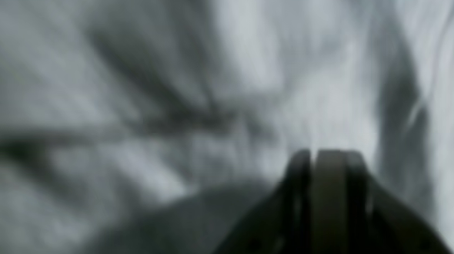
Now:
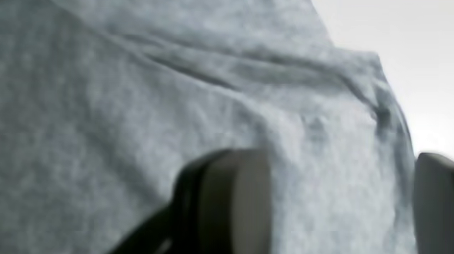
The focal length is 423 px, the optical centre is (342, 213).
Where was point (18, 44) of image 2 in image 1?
out of view
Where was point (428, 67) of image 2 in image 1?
out of view
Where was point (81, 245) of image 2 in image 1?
out of view
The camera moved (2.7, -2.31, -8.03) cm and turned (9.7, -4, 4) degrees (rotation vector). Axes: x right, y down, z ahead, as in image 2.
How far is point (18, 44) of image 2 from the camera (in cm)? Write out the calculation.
Match in image 1: out of view, so can't triangulate
Depth ≈ 18.5 cm
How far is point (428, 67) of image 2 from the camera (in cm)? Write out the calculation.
Match in image 1: out of view, so can't triangulate
Depth ≈ 30.0 cm
